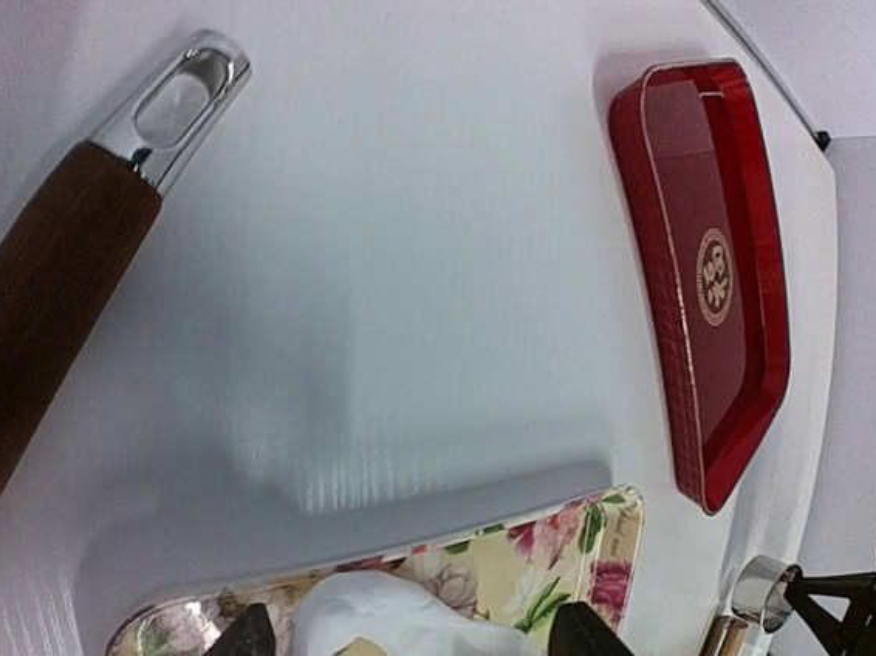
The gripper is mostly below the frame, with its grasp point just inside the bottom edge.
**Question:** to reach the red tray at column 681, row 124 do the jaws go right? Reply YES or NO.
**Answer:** YES

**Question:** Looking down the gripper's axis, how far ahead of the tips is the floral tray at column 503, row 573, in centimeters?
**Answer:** 7.0 centimeters

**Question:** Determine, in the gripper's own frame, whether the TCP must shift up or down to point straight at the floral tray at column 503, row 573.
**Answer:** down

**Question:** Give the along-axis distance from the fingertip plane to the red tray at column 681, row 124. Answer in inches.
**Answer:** 8.2 inches

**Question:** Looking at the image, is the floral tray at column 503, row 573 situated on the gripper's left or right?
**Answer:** right

